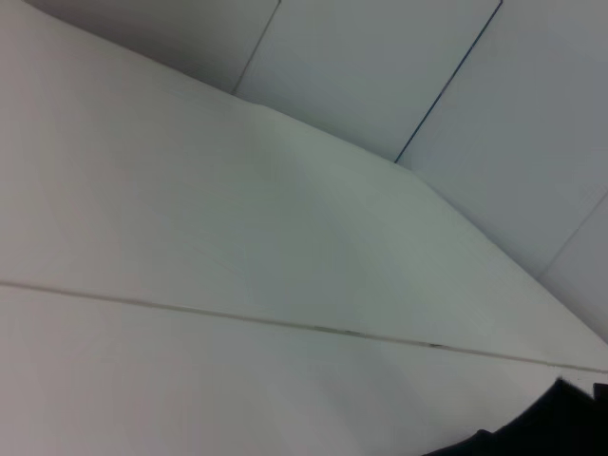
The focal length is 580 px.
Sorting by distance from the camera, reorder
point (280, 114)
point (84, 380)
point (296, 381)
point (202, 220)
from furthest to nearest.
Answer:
1. point (280, 114)
2. point (202, 220)
3. point (296, 381)
4. point (84, 380)

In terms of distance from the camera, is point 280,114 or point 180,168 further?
point 280,114

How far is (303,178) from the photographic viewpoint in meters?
0.72

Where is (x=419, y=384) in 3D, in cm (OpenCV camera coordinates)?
(9.1, 11.5, 43.5)

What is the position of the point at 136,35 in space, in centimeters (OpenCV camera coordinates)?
(-23.6, -28.7, 85.5)

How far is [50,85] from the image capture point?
0.54 m

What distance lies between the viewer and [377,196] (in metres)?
0.86

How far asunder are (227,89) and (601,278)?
2.154 feet

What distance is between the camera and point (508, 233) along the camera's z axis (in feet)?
3.31

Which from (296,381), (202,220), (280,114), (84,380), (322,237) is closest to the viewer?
(84,380)

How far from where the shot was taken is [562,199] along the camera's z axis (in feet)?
3.11

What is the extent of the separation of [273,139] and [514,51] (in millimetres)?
540

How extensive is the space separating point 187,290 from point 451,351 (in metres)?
0.26

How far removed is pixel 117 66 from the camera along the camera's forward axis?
70.2cm

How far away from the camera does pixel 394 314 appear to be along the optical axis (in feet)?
1.70

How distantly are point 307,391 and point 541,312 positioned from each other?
0.55 m

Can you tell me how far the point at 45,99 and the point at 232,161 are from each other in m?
0.20

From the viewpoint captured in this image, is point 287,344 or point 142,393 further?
point 287,344

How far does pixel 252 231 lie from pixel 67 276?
0.20 m

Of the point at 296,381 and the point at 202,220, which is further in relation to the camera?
the point at 202,220

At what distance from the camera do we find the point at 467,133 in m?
1.10

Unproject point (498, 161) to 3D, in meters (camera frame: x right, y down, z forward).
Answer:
(0.361, -0.127, 1.048)

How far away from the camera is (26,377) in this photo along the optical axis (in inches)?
9.86
